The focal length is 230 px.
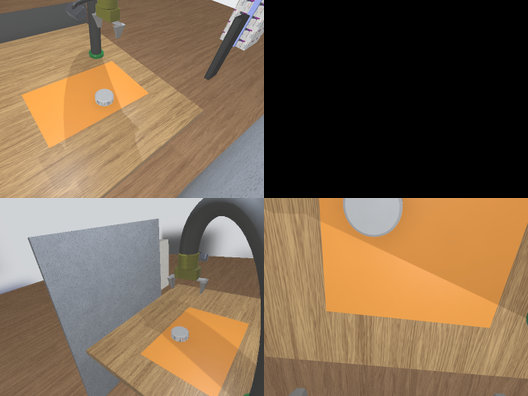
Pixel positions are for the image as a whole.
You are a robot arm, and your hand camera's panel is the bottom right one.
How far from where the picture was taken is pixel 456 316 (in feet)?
1.469

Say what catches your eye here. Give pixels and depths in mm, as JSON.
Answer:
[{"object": "can", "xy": [373, 214], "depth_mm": 329}]

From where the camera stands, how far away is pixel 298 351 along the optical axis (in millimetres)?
511

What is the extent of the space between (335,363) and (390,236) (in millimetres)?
1295

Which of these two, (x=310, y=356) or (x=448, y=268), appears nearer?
(x=448, y=268)

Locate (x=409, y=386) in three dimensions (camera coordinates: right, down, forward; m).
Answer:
(0.091, 0.611, 1.571)

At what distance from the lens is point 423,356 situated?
502 millimetres

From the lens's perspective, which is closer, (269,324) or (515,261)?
(515,261)

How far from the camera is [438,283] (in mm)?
416

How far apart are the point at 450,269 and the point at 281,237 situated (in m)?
0.291

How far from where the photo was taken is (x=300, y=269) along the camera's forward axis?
0.415m

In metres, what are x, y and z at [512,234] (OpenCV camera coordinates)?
(0.185, -0.100, 0.368)

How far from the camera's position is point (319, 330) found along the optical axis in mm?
480

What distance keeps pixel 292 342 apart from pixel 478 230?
0.431m

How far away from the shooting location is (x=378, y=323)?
0.465 metres

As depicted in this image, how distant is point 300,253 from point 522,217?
0.366 meters

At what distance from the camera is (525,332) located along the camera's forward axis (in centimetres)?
45.9

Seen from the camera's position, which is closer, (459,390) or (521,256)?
(521,256)
